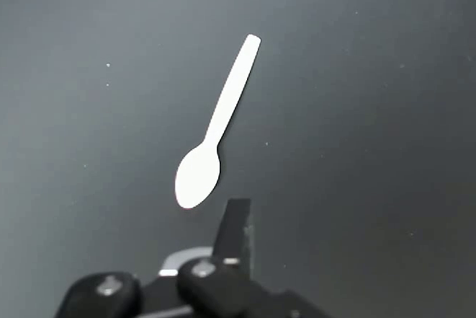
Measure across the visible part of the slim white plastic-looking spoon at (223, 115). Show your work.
Physical size ≈ 15.2 cm
Edge pixels: (183, 207), (258, 38)
Size in pixels = √((258 − 183)² + (207 − 38)²) = 185 px
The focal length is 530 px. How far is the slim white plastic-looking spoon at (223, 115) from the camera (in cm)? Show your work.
Distance from the camera = focal length × physical size / size in pixels = 530 × 15.2 / 185 = 43.5 cm
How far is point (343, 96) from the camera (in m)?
0.418
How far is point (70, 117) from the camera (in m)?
0.420
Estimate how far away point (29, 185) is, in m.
0.436
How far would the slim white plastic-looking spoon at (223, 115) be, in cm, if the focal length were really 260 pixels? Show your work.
Distance from the camera = focal length × physical size / size in pixels = 260 × 15.2 / 185 = 21.4 cm
